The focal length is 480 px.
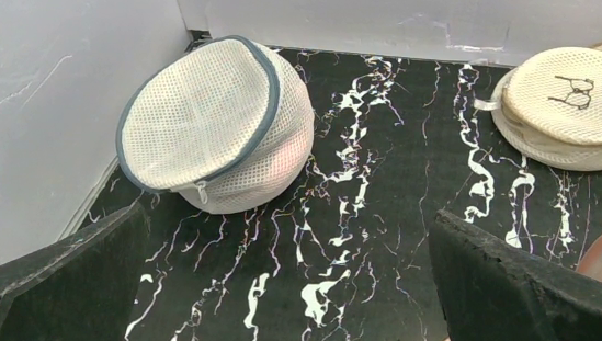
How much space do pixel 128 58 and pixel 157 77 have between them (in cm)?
15.2

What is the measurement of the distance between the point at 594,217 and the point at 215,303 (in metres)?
0.357

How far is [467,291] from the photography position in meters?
0.117

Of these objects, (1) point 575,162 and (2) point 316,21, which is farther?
(2) point 316,21

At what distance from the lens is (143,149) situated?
428mm

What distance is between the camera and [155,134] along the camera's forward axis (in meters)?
0.438

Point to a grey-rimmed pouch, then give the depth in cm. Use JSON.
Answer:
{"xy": [213, 125], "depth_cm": 42.0}

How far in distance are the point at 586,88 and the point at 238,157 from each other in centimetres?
37.7

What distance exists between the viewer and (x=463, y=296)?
0.120 metres

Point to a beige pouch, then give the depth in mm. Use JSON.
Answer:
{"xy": [586, 97], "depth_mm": 490}

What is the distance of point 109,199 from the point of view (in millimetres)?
508

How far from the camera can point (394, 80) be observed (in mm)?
589

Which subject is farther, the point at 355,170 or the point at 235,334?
the point at 355,170

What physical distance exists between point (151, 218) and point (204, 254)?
76 millimetres

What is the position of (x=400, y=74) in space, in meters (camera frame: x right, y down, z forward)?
(0.125, -0.121, 0.597)

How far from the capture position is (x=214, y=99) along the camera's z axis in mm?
439

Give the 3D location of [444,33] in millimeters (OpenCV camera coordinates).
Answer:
(184, -176, 608)

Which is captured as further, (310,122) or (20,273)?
(310,122)

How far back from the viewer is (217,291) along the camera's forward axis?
0.426 m
